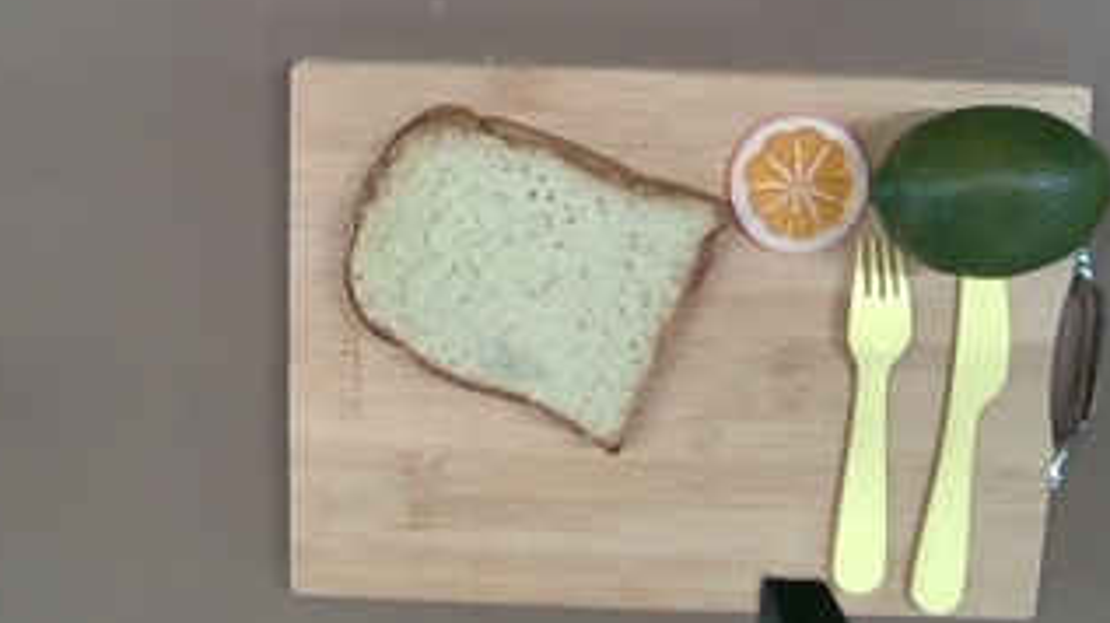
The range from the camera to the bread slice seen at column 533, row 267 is 55.6 cm.
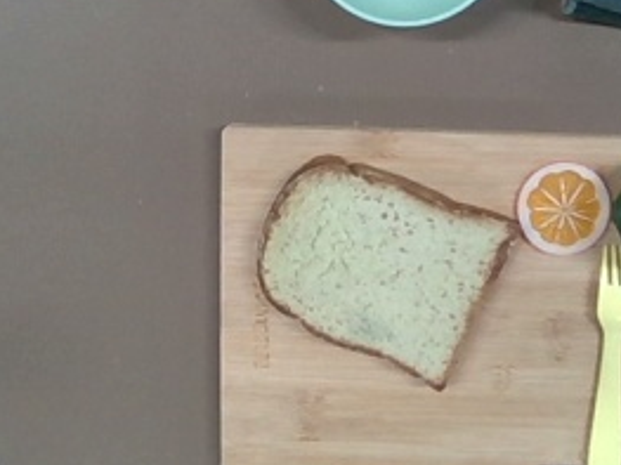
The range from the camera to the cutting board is 59.1 cm.
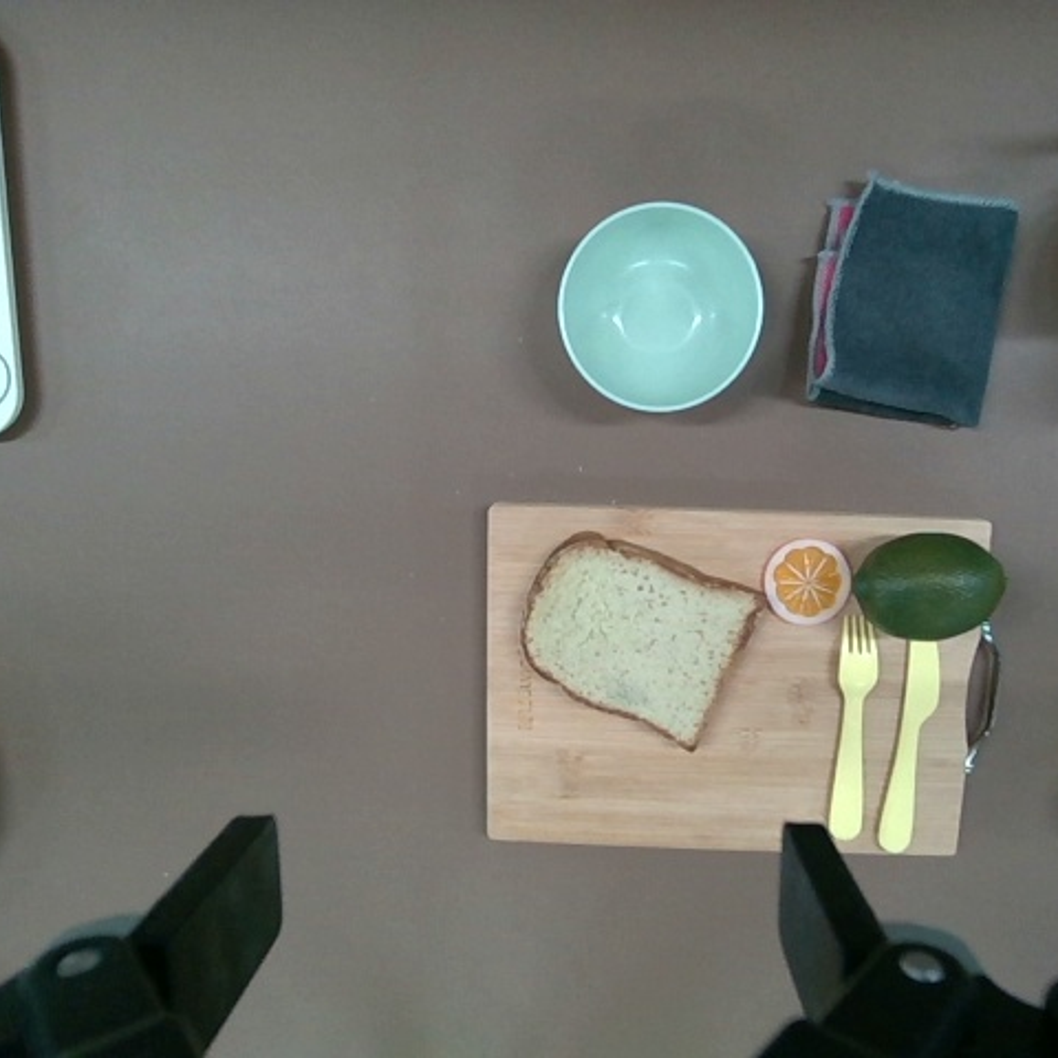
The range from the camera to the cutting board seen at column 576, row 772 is 59.1 cm.
